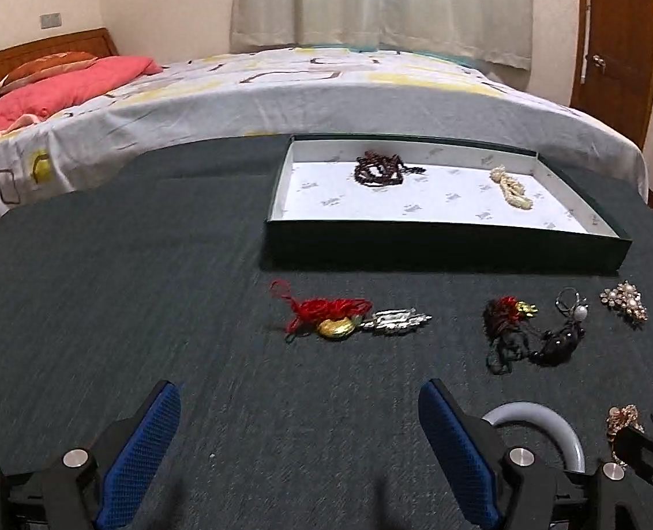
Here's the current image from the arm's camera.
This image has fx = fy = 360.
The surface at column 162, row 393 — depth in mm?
94
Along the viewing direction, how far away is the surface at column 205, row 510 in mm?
119
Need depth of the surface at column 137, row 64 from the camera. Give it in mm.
1240
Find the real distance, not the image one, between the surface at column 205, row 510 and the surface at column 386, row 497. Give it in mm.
79
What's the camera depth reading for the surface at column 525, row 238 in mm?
238
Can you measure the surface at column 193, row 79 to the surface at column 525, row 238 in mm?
936
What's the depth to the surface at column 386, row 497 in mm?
127
